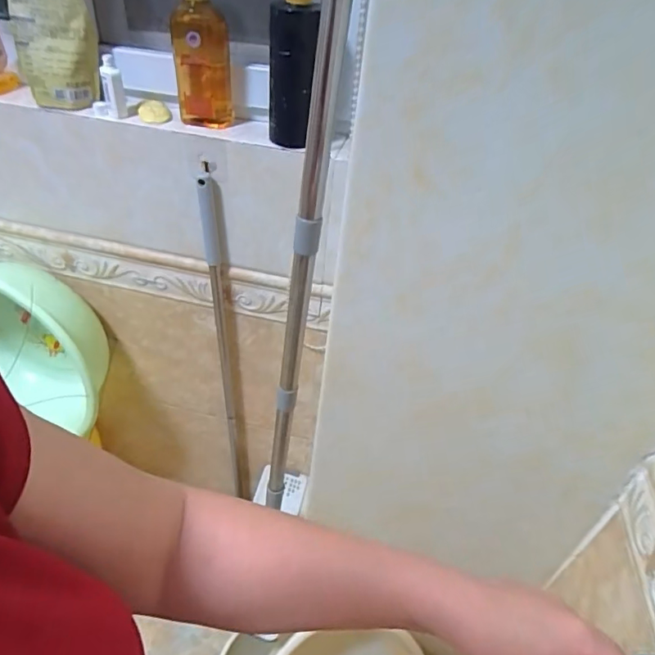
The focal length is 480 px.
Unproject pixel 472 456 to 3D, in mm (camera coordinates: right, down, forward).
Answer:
(181, 160, 618)

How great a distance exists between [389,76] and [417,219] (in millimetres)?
126

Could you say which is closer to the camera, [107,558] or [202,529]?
[107,558]

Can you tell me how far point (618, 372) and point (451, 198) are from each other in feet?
0.848

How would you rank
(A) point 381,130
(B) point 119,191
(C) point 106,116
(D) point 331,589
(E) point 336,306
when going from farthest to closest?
(B) point 119,191 → (C) point 106,116 → (E) point 336,306 → (A) point 381,130 → (D) point 331,589

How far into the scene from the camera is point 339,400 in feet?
2.005

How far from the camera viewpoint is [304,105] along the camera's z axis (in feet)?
1.848

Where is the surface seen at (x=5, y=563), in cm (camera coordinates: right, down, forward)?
(-13.5, 9.9, 20.3)

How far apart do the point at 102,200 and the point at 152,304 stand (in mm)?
199

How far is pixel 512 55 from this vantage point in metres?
0.341

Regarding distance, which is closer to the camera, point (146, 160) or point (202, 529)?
point (202, 529)

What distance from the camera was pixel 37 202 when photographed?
0.705 metres

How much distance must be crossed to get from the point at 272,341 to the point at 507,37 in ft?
1.913

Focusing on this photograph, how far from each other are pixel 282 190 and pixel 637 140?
403 mm

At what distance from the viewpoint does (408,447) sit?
0.636 m

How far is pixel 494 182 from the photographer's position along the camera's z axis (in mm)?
402

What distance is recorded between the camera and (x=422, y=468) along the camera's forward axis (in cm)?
64.4

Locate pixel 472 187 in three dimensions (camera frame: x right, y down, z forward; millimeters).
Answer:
(123, -120, 411)

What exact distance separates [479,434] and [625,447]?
0.151 m

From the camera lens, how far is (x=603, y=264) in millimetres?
432

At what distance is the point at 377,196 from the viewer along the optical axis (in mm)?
445

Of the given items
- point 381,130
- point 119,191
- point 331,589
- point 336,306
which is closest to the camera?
point 331,589
